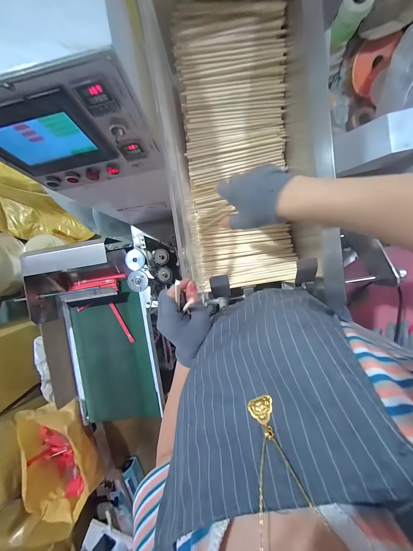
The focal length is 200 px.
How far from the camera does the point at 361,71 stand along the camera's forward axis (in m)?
1.27

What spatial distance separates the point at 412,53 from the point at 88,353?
234.2 centimetres

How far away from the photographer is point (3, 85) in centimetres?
26.8

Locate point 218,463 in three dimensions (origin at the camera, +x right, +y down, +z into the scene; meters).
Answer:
(0.010, 0.164, 0.175)

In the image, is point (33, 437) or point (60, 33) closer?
point (60, 33)

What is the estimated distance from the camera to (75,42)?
0.25 meters

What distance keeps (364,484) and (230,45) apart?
0.62 meters

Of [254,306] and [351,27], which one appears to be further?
[351,27]

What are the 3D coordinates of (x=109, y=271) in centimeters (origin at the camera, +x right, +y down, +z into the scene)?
(-45.9, -2.1, 94.7)

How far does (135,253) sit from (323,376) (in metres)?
0.80

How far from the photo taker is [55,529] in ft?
4.51

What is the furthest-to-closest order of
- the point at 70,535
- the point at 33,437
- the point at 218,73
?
the point at 70,535 > the point at 33,437 > the point at 218,73

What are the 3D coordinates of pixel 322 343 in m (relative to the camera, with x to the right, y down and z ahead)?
(0.107, 0.063, 0.184)

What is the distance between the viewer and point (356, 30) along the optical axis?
1.12 meters

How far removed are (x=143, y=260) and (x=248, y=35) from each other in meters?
0.69

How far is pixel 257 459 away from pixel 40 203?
1.88 m

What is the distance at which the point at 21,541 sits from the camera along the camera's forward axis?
1.38 m

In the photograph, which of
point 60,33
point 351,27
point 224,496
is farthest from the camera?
point 351,27

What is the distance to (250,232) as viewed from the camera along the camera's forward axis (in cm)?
43.5

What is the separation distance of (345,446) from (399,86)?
6.242ft

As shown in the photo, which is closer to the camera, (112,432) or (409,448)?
(409,448)

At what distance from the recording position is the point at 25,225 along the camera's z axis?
1.51 meters

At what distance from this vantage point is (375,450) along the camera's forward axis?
12.0 cm
